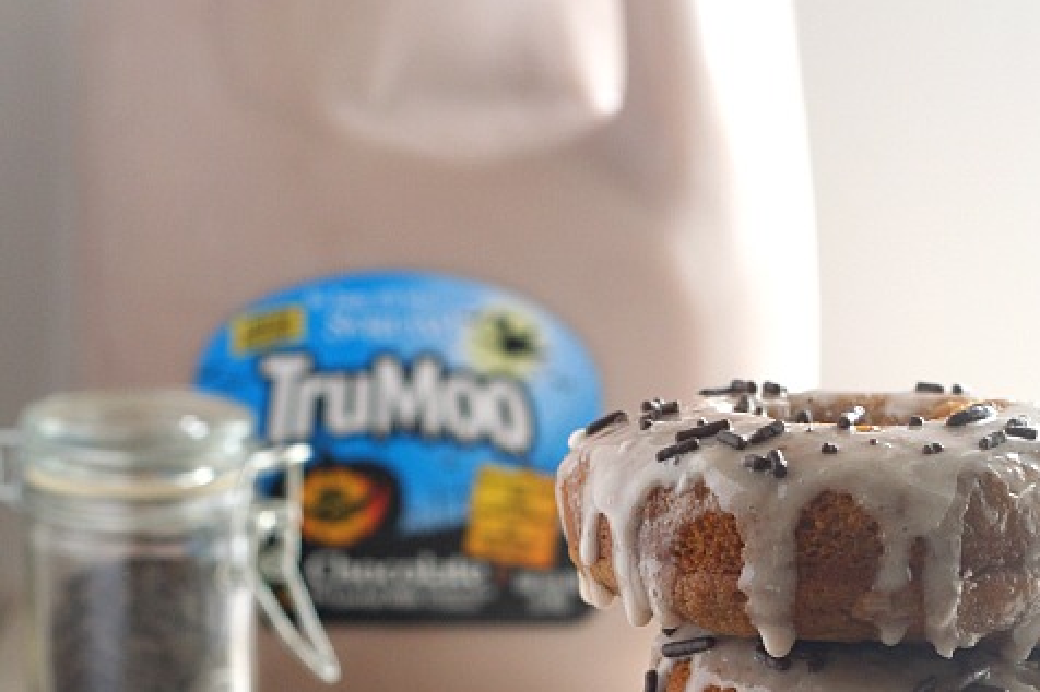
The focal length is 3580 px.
estimated depth of the metal wire clasp - 705 millimeters.
required jaw opening for the blue and yellow label - 85 millimeters.
the glass jar lid size along longest axis - 44 millimeters.
depth reading for the glazed donut at (851, 518) - 492 millimeters.
